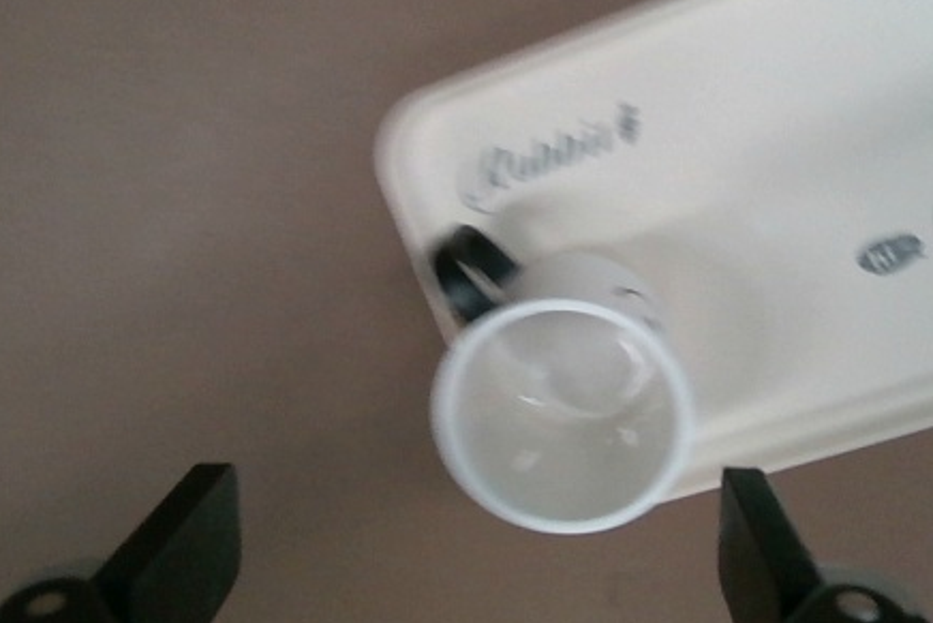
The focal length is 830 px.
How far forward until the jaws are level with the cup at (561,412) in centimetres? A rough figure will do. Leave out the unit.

22

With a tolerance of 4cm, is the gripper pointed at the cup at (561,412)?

no

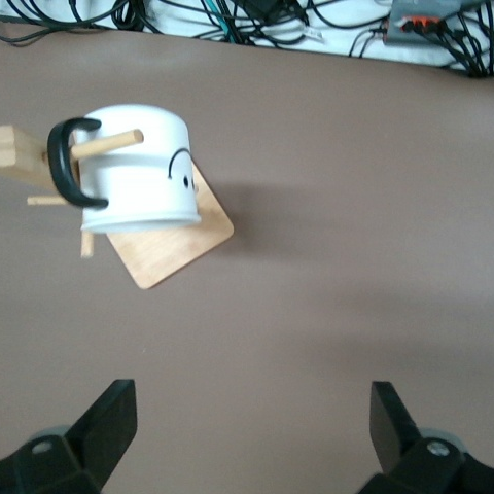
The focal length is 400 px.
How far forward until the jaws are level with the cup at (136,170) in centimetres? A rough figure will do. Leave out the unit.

14

